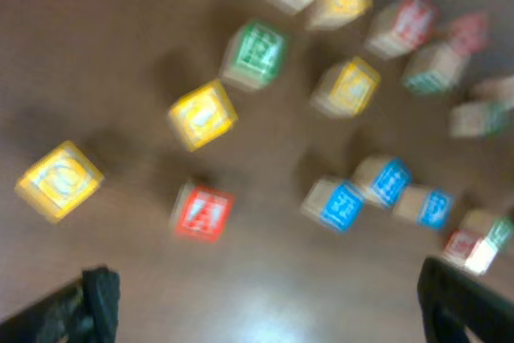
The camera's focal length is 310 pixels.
lens-to-cube at 341,96 distance (millimeters):
240
the cube at 341,96 side-to-side offset from the gripper axis (millimeters; positive means left):
-65
left or right from the jaws to the block at 62,180:
left
the block at 62,180 along-axis offset from the jaw tips (millimeters):
88
vertical aim offset for the cube at 341,96, gripper frame (millimeters; use signs: + is up):
19
